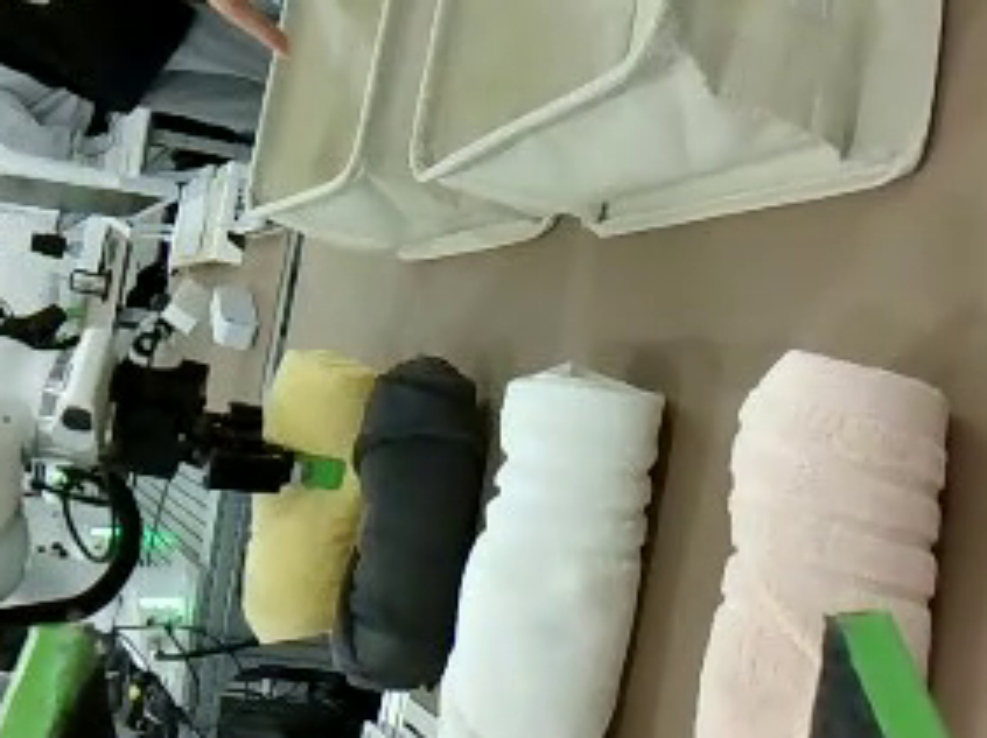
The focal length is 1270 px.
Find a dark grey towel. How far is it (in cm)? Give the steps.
Position in the image: (421, 449)
Edges: (394, 687), (432, 356)
Apparent span = √((432 - 394)² + (687 - 356)²) = 333 px
Real span ≈ 20.9 cm
Distance from the camera = focal length · real span / apparent span = 1270 · 20.9 / 333 = 79.7 cm
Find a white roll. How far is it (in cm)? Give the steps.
Position in the image: (551, 575)
Edges: (465, 568), (634, 601)
Apparent span = √((634 - 465)² + (601 - 568)²) = 172 px
Real span ≈ 8.4 cm
Distance from the camera = focal length · real span / apparent span = 1270 · 8.4 / 172 = 62.0 cm
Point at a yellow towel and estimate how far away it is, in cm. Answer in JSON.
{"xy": [302, 529], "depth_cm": 90.7}
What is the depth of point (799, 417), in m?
0.440
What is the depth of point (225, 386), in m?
2.306
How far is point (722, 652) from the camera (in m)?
0.447
